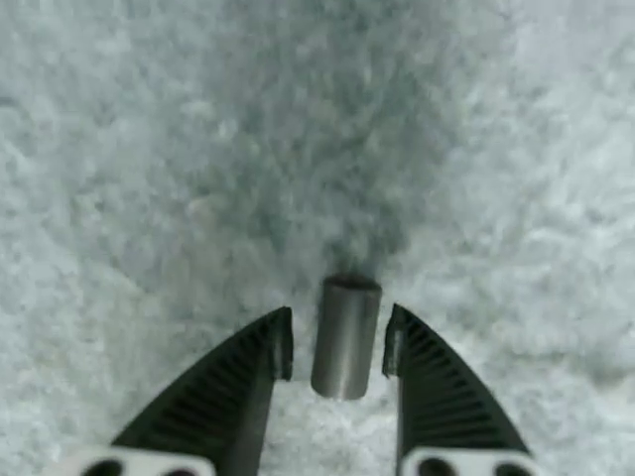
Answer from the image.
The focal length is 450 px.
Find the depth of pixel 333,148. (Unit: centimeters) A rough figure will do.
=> 13cm
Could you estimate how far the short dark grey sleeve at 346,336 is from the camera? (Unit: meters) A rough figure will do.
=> 0.13m
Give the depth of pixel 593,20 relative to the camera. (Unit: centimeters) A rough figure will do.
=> 13cm
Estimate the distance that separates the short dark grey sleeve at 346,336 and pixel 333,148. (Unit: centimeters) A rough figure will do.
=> 6cm
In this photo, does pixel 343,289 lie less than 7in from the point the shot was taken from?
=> yes
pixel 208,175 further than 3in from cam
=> yes
